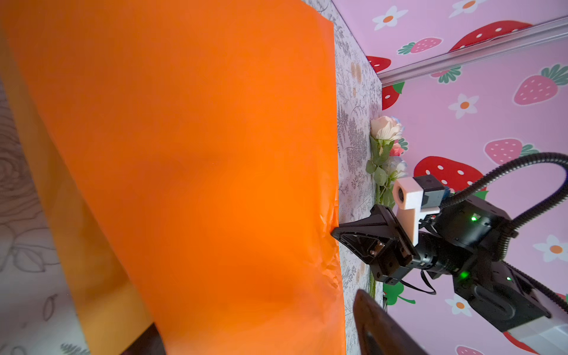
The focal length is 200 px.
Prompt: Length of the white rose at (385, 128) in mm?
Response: About 83 mm.

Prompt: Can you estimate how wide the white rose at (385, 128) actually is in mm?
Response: About 56 mm.

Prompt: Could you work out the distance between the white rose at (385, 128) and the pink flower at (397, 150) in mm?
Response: About 129 mm.

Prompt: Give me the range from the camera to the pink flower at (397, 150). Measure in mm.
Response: About 575 mm.

